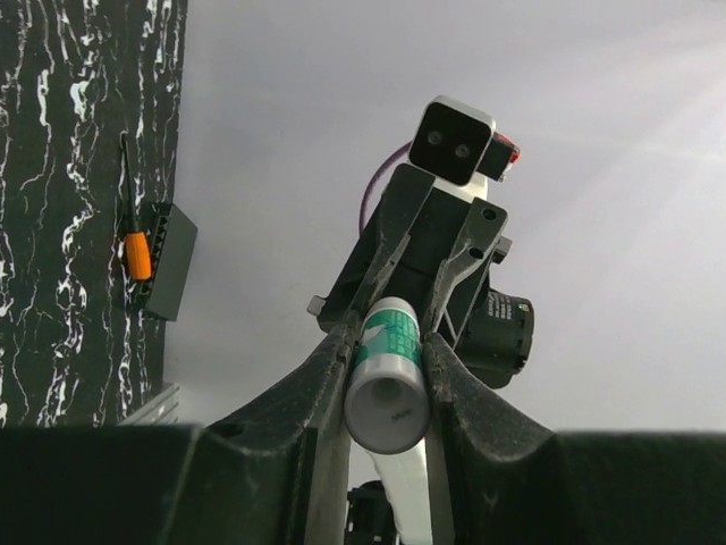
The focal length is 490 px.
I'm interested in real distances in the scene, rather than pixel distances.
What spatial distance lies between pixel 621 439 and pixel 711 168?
0.873m

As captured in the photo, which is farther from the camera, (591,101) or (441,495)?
(591,101)

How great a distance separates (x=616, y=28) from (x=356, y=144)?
1.425 ft

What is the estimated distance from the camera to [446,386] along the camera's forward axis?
0.315 feet

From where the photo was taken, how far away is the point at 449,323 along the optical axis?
0.241 m

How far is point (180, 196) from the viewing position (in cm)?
81.5

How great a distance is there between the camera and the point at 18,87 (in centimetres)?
45.9

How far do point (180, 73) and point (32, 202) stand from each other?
0.362m

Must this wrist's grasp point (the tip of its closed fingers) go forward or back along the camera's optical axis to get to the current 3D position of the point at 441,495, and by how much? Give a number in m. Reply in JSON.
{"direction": "back", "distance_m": 0.060}

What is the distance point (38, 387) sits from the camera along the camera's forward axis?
529mm

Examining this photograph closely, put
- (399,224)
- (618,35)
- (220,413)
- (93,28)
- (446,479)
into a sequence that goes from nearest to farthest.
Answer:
(446,479), (399,224), (93,28), (618,35), (220,413)

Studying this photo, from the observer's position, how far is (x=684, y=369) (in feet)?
2.452

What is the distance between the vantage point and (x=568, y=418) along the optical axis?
0.781 m

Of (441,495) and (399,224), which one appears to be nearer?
(441,495)

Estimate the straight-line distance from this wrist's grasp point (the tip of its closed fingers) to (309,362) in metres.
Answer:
0.042

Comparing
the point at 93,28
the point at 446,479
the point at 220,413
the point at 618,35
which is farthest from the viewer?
the point at 220,413

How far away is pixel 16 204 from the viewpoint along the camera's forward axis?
47.3 cm

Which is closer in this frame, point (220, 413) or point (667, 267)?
point (667, 267)

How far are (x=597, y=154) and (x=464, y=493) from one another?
30.95 inches

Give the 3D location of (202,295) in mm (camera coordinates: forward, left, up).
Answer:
(840, 267, -39)

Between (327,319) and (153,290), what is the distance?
539 mm

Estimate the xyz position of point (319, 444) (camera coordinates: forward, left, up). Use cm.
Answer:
(7.9, 0.7, -2.8)

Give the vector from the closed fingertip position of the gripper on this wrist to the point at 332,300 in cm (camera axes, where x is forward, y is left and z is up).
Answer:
(10.5, 2.3, 0.5)

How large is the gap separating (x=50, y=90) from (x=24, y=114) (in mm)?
44

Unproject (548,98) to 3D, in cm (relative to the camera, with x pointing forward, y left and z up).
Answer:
(73.8, -28.7, 26.8)

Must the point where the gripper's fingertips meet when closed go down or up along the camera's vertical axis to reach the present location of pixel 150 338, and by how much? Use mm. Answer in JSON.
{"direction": "down", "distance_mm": 83}

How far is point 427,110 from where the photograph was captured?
0.289 meters
